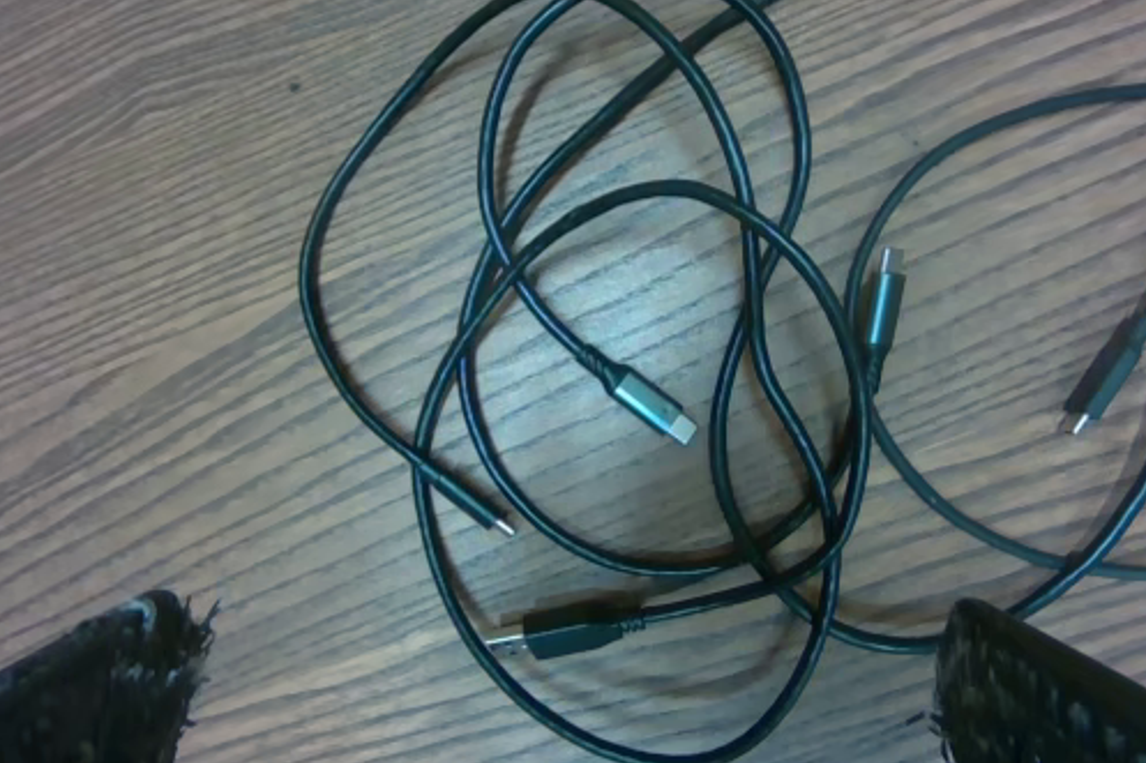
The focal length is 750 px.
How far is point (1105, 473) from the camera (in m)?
0.221
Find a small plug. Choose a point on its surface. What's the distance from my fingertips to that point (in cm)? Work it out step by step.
Where the fingertips would meet: pixel (577, 635), depth ≈ 9.5 cm
Small plug: pixel (1110, 367), depth ≈ 21.7 cm
Ahead = object depth - fingertip depth = 21.7 - 9.5 = 12.2 cm
Right of the fingertips ≈ 15.6 cm
Down from the fingertips ≈ -3.3 cm
Total distance = √(ahead² + right² + down²) = √(12.2² + 15.6² + (-3.3)²) = 20.1 cm
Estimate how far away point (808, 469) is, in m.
0.225
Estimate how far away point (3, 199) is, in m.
0.268
